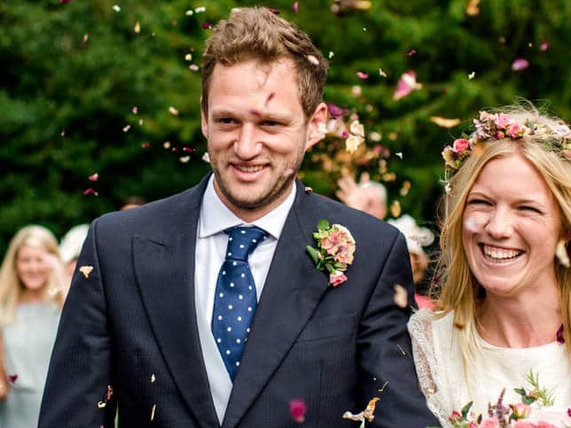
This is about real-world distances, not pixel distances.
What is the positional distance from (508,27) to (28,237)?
5.38 m

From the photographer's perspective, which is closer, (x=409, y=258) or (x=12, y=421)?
(x=409, y=258)

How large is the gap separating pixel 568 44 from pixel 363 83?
2.00 metres

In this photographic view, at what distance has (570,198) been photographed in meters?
3.45

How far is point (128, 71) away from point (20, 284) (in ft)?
29.6

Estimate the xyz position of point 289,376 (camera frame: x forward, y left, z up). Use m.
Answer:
(3.07, -0.01, -0.43)

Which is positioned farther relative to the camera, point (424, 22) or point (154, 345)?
point (424, 22)

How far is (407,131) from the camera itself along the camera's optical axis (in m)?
10.3

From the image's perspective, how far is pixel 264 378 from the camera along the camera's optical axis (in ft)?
9.95

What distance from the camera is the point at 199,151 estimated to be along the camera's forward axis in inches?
544

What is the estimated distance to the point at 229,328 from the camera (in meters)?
3.16

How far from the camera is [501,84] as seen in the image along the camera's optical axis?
11.1m

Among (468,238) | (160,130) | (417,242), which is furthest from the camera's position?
(160,130)

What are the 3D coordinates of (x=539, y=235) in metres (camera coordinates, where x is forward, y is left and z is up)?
(3.38, -0.75, -0.06)

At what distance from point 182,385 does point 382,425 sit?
547 millimetres

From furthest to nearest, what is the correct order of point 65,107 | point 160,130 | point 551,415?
point 65,107 > point 160,130 > point 551,415

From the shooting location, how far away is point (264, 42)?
10.2 ft

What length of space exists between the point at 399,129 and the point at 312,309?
24.1 feet

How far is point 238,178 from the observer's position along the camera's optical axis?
3.14m

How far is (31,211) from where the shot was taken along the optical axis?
1696cm

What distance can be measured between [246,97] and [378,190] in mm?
4893

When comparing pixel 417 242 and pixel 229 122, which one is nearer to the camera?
pixel 229 122

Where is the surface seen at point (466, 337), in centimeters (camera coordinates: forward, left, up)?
(362, -57, -39)
